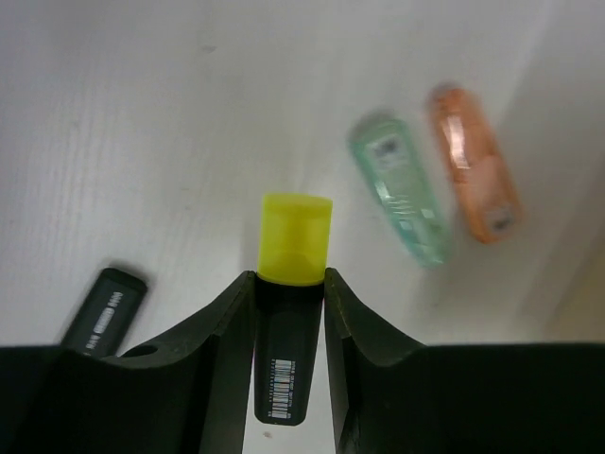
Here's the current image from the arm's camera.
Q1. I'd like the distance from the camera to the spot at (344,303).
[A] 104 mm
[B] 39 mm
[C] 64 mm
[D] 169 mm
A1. [A]

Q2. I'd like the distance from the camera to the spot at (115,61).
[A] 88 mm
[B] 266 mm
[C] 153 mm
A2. [C]

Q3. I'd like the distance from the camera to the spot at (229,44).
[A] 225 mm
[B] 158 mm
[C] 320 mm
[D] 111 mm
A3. [B]

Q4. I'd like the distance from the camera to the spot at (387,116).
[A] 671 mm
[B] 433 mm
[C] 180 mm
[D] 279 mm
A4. [C]

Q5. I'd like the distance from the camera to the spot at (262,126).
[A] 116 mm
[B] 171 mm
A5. [B]

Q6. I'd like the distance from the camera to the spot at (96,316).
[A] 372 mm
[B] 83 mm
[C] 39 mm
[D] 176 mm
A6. [D]

